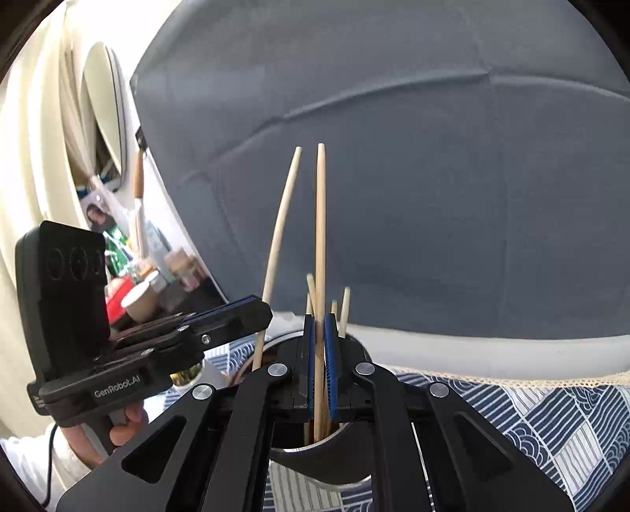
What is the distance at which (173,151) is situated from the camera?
14.07 inches

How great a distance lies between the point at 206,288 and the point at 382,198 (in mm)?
491

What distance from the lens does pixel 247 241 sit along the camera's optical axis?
38.7 centimetres

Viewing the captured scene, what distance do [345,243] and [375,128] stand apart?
0.138 m

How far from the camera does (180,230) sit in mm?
523

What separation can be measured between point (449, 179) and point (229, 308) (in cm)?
20.0

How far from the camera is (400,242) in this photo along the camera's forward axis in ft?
0.810

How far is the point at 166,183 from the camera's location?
0.432 meters

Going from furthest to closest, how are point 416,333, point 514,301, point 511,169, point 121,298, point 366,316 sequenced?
point 121,298, point 366,316, point 416,333, point 514,301, point 511,169

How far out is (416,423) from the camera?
6.2 centimetres

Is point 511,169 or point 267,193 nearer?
point 511,169

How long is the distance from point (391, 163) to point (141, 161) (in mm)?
525

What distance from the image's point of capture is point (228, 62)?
0.678ft

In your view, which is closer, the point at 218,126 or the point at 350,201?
the point at 350,201

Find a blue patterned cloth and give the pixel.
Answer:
[551,418]

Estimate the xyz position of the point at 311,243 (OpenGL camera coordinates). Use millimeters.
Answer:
(-4, 24, -316)

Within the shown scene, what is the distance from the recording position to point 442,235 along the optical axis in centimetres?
21.6

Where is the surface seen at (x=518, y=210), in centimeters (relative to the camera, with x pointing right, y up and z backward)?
(18.4, 4.6, -15.7)
